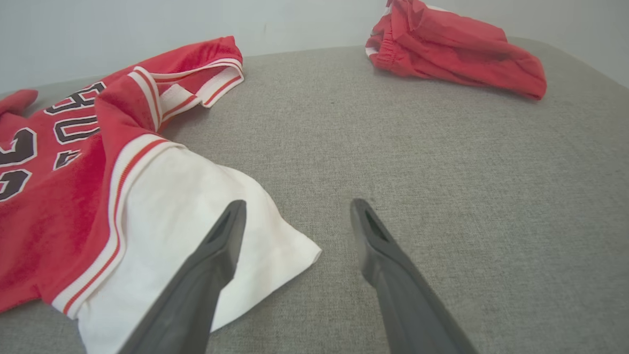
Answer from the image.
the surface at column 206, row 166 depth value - 0.159 meters.
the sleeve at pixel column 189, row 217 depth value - 0.143 meters.
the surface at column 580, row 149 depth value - 0.184 meters.
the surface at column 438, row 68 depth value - 0.247 meters.
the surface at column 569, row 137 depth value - 0.195 meters.
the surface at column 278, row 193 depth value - 0.173 meters.
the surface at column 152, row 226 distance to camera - 0.136 meters.
